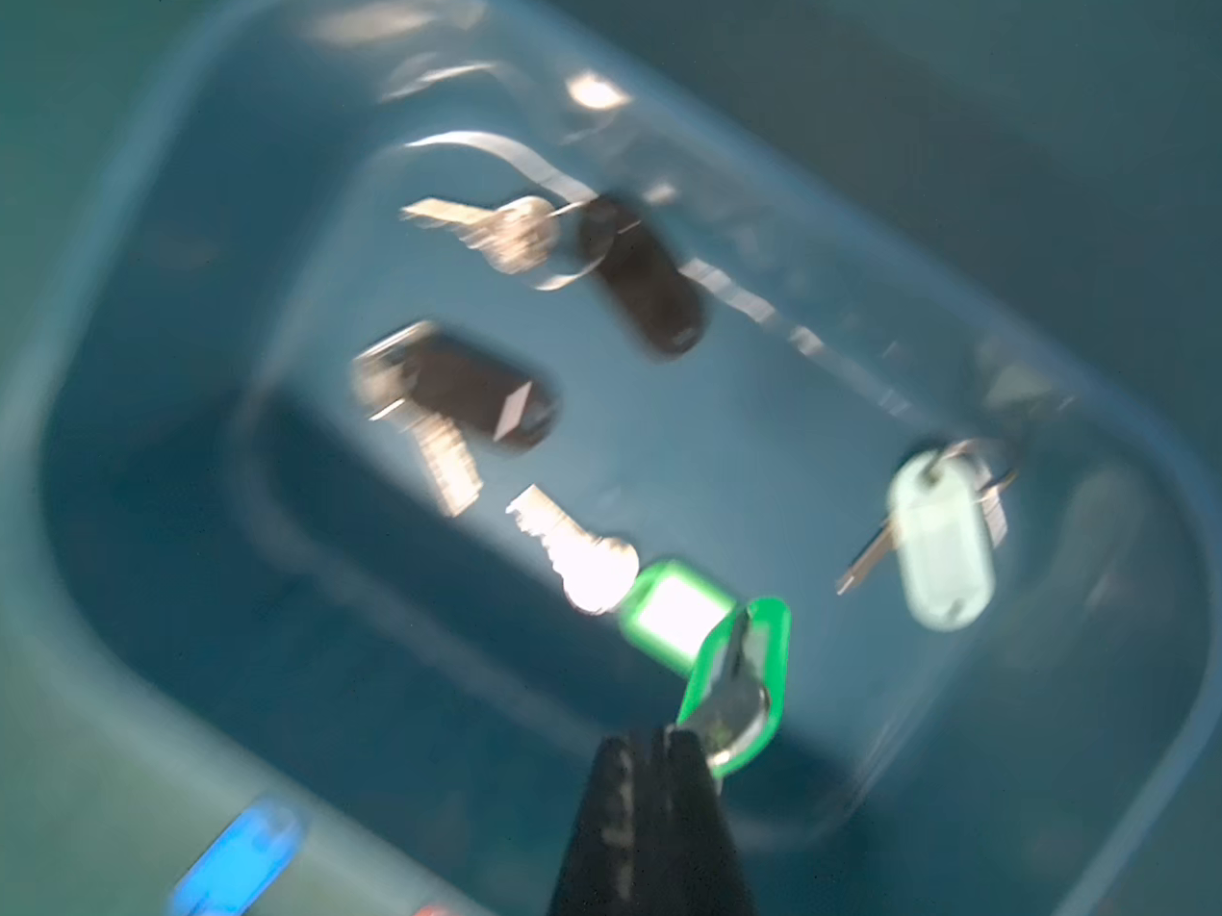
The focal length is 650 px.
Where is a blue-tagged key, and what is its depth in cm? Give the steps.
Pixel: (239, 866)
Opposite edges: (208, 847), (261, 895)
Apparent span = √((261 − 208)² + (895 − 847)²) = 72 px
True span ≈ 2.3 cm
Distance = focal length × true span ÷ apparent span = 650 × 2.3 ÷ 72 = 20.8 cm
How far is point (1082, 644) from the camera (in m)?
0.169
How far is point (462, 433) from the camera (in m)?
0.199
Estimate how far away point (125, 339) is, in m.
0.142
